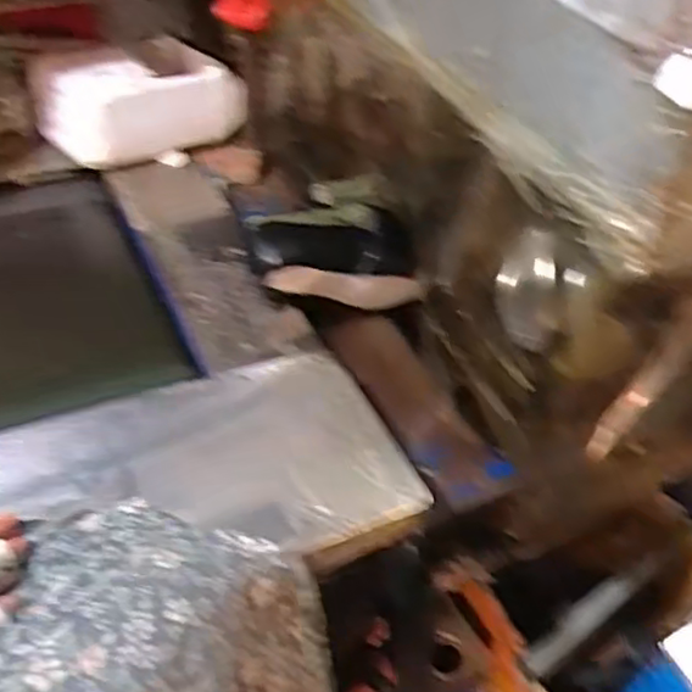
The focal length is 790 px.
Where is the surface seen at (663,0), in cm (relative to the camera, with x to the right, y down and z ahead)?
(21.5, -23.3, 52.2)

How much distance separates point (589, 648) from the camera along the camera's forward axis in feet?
3.584

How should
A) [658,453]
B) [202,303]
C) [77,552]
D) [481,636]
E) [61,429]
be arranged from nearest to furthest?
[77,552]
[61,429]
[202,303]
[658,453]
[481,636]

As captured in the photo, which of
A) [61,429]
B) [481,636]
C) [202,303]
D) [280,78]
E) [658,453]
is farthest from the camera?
[280,78]

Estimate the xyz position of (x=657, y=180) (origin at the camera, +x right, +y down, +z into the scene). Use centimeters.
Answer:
(21.9, -11.6, 54.7)

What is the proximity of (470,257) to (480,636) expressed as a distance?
1.792 feet

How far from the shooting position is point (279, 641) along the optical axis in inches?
23.27

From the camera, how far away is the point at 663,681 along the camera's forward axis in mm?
827

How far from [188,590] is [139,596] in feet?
0.109

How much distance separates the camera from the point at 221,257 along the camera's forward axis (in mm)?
991

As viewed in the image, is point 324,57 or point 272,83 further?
point 272,83

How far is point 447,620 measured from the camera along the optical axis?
1153 mm

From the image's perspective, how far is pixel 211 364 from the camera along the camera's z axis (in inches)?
33.34

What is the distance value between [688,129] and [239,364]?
0.502 metres

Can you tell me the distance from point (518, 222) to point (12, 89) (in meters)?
0.739

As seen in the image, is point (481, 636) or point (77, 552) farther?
point (481, 636)

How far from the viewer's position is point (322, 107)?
46.16 inches

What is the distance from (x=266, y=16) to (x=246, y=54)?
311 millimetres

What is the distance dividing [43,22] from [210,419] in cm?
71.0

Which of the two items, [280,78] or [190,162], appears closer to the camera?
[190,162]

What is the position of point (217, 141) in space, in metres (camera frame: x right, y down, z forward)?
(-0.194, -0.308, 1.180)

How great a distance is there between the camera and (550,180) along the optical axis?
0.639 metres

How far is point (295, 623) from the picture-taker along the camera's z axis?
2.014ft
